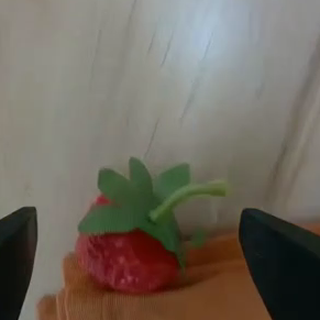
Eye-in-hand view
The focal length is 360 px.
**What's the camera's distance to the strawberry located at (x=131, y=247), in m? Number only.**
0.097

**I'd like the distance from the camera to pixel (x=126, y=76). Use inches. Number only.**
4.5

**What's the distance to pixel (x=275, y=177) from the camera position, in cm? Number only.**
12.9

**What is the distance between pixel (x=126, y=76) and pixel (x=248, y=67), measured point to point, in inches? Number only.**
1.5

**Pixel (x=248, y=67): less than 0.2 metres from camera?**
yes

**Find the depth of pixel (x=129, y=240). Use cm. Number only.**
9.7

